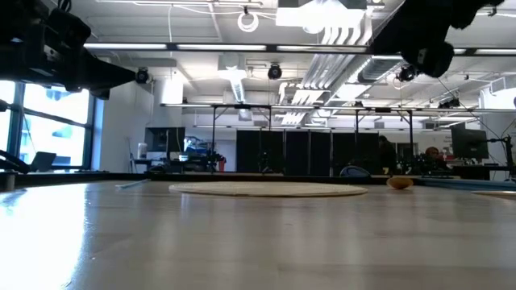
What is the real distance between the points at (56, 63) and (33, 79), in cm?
6.1
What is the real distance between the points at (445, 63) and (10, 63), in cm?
58.2
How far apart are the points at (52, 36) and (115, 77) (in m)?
0.086
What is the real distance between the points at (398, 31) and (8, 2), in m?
0.523
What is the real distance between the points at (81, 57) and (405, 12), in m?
0.422
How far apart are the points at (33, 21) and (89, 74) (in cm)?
12.3
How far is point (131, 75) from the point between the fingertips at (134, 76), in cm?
0.5
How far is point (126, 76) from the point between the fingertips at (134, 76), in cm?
1.2
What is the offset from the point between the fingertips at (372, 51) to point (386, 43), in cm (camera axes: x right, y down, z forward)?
1.0, -0.4, -1.1
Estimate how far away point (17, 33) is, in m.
0.391
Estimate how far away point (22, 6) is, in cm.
38.7
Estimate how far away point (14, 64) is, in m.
0.372
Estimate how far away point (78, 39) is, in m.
0.415
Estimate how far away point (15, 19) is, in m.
0.381
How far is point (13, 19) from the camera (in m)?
0.380
